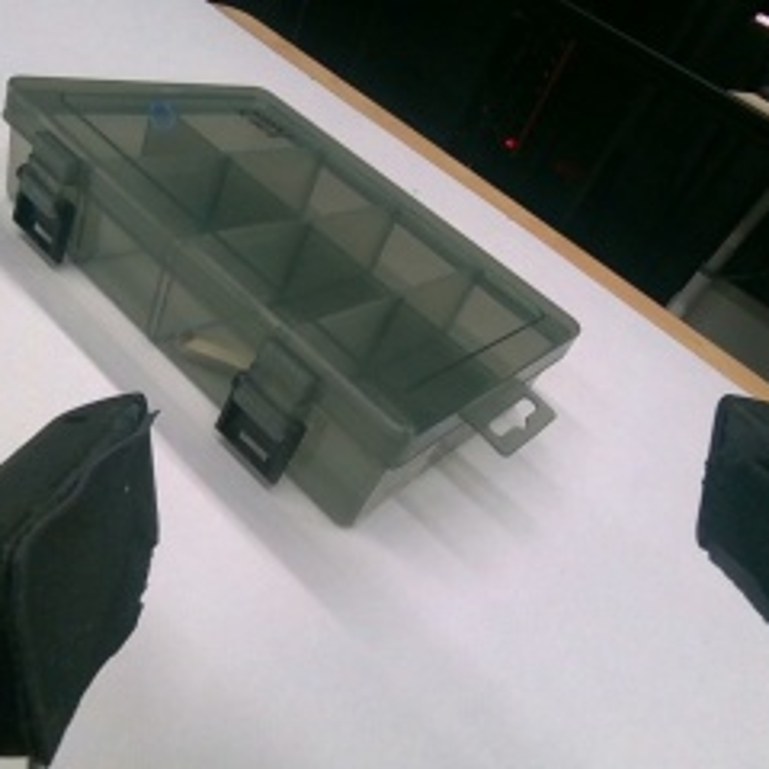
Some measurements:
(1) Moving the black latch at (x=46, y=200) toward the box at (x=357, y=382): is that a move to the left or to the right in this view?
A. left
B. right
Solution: B
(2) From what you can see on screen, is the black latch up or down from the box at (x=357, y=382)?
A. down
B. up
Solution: B
